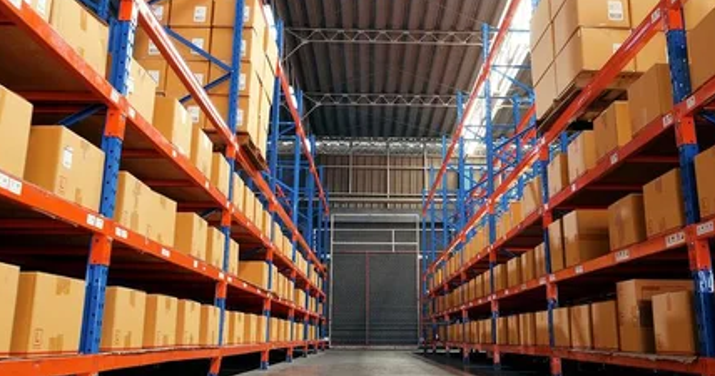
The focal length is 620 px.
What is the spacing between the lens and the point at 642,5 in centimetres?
528

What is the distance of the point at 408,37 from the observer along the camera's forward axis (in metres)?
15.6

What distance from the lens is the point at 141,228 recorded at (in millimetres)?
4215

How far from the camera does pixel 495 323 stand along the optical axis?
928 centimetres

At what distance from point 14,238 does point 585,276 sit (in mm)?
4782

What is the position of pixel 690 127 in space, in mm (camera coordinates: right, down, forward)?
(2002, -361, 3642)

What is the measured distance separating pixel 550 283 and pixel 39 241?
4.60 meters

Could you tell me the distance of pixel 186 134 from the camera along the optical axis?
5029 millimetres

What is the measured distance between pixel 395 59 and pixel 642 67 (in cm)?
1216

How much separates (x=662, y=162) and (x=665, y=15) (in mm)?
1296

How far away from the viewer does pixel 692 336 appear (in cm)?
360

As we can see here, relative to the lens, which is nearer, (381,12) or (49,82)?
(49,82)

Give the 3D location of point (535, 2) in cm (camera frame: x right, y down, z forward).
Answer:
(219, -228, 752)

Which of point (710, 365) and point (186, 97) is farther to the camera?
point (186, 97)

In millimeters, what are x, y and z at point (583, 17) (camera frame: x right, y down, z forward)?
(1927, -1450, 5181)

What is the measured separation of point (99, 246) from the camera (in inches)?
140

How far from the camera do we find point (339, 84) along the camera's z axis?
18.6 metres

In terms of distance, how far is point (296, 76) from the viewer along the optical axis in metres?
18.0

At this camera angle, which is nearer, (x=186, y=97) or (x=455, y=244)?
(x=186, y=97)

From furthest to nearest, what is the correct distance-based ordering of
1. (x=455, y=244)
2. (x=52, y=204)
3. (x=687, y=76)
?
(x=455, y=244)
(x=687, y=76)
(x=52, y=204)

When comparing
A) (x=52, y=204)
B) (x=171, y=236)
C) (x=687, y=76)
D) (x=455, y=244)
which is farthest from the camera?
(x=455, y=244)

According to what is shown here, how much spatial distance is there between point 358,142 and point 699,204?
66.1ft

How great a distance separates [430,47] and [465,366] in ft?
29.8
